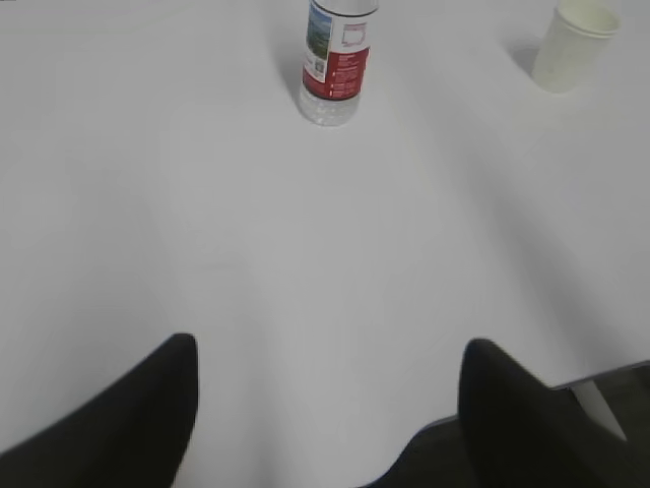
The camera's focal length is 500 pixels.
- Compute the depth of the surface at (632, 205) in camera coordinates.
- 49.0 cm
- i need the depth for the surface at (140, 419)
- 8.6 cm
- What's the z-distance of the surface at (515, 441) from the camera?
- 9.1 cm
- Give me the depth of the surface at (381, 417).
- 33.8 cm
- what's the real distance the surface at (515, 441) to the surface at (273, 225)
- 35.5 cm
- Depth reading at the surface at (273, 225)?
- 43.4 cm
